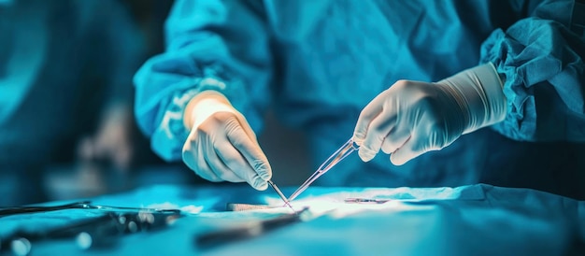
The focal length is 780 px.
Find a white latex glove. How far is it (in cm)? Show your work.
Pixel: (430, 114)
Edge pixels: (355, 140), (501, 88)
Apparent size = √((501 − 355)² + (140 − 88)²) = 155 px
Real size ≈ 20.0 cm
Depth = focal length × real size / apparent size = 780 × 20.0 / 155 = 100.6 cm
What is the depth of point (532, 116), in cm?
101.4
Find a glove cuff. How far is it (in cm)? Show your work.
Pixel: (478, 96)
Edge pixels: (469, 69), (488, 125)
Apparent size = √((488 − 469)² + (125 − 69)²) = 59 px
Real size ≈ 7.9 cm
Depth = focal length × real size / apparent size = 780 × 7.9 / 59 = 104.4 cm
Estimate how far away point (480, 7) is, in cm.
109.4
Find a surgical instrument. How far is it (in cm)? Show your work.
Pixel: (249, 230)
Edge pixels: (195, 244), (309, 213)
Apparent size = √((309 − 195)² + (244 − 213)²) = 118 px
Real size ≈ 12.6 cm
Depth = focal length × real size / apparent size = 780 × 12.6 / 118 = 83.3 cm
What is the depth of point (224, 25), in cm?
124.1
